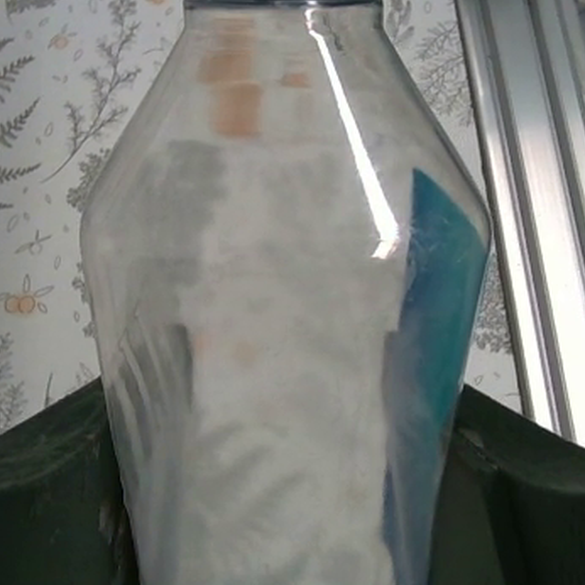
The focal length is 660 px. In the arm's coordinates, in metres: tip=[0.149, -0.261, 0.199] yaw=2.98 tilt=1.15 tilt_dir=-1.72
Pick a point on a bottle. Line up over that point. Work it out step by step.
Bottle: at (279, 274)
Where the gripper would land: (286, 341)
Error right in the picture ≈ 0.003 m
Error up in the picture ≈ -0.005 m (measured parallel to the ground, though from here the point appears above the landing spot)
Picture right, in the arm's axes = (cos(yaw), sin(yaw)) = (cos(2.98), sin(2.98)) = (-0.987, 0.161)
Picture up, in the arm's axes = (-sin(yaw), cos(yaw)) = (-0.161, -0.987)
Move = error right · picture right + error up · picture up = 0.003 · (-0.987, 0.161) + (-0.005) · (-0.161, -0.987) = (-0.002, 0.005) m
New position = tip + move = (0.149, -0.261) + (-0.002, 0.005) = (0.147, -0.256) m
Length of the move = √((-0.002)² + 0.005²) = 0.005 m
Lined up before moving (within 0.02 m)? 0.005 < 0.02, so yes
